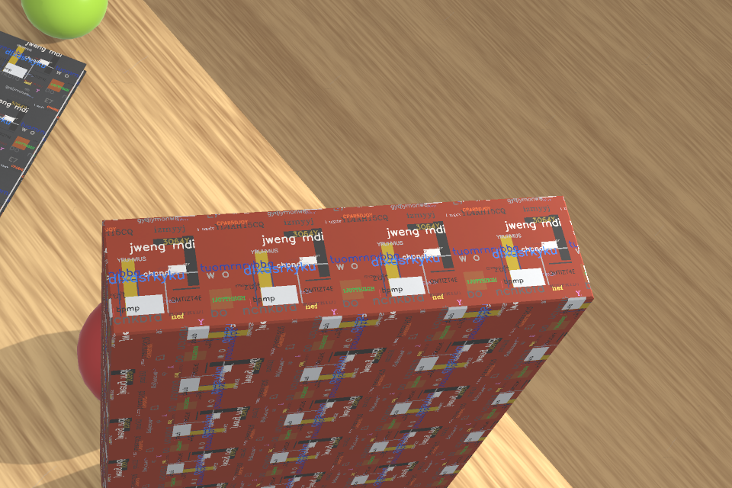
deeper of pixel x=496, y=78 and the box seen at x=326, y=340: Pixel x=496, y=78
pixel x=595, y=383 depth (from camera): 188.0 cm
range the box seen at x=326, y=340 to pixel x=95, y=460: 28.2 cm
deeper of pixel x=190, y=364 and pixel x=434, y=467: Pixel x=434, y=467
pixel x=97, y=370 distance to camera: 68.1 cm
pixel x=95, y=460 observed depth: 70.9 cm
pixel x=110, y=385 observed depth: 48.5 cm
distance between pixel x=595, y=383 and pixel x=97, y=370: 131.5 cm
